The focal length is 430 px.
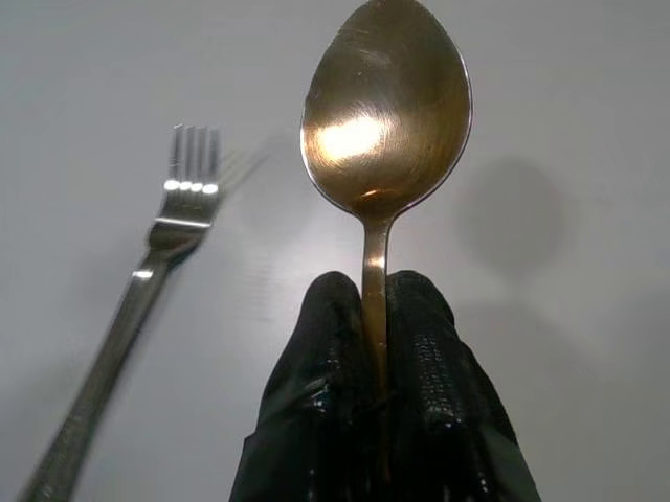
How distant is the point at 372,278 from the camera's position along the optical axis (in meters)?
0.099

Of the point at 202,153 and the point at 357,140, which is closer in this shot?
the point at 357,140

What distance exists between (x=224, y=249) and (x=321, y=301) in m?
0.113

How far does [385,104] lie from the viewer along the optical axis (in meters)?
0.114

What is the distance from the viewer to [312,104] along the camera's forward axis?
12.1cm

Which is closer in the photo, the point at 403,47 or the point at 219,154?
the point at 403,47

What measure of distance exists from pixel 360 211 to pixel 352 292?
0.030 m

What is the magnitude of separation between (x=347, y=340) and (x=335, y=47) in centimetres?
8.6

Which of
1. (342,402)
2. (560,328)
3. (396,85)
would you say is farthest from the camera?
(560,328)

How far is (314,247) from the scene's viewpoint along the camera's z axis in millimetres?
182

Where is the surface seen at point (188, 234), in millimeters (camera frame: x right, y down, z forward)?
(-65, -6, 191)

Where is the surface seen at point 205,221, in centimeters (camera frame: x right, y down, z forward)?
(-5.9, -1.2, 19.3)

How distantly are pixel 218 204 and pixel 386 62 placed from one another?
4.36 inches

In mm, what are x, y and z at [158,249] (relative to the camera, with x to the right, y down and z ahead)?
(-78, 1, 188)

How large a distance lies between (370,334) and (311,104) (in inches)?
2.71

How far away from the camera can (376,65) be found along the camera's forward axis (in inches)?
4.54

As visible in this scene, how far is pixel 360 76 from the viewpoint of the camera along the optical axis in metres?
0.116

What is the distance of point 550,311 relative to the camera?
163 mm

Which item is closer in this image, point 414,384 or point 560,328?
point 414,384

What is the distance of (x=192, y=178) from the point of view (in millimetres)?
206

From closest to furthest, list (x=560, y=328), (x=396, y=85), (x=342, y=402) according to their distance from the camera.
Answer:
(x=342, y=402) < (x=396, y=85) < (x=560, y=328)

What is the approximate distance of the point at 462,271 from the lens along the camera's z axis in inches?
6.84

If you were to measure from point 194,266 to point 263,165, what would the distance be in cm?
5.9
